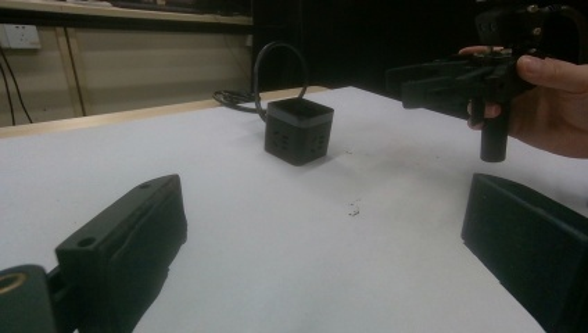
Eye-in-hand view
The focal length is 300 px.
[request] the depth at the cube near x=298, y=129? No need to be exact. Say it as you would aloud.
[reply] thirty-one centimetres
[request] I'd like to know the distance between pixel x=169, y=49 and the cube near x=298, y=129. No need to be exact. Say it as you would aloud.
[reply] one hundred forty-three centimetres
[request] Tell me the distance between the camera and pixel x=194, y=40. No need to be exact. Say it as you would aloud.
[reply] one hundred fifty-six centimetres
[request] Pixel x=411, y=210 from pixel x=251, y=104, distance? No need to be exact. Say it as you would aloud.
[reply] thirty-three centimetres
[request] Find the distance between pixel x=552, y=75 and the camera. No need to be exact. Say it as you would aloud.
[reply] twenty-four centimetres
[request] How far off is pixel x=411, y=210 from whoever took this picture? No need to be exact. Say it as you would aloud.
[reply] twenty-eight centimetres
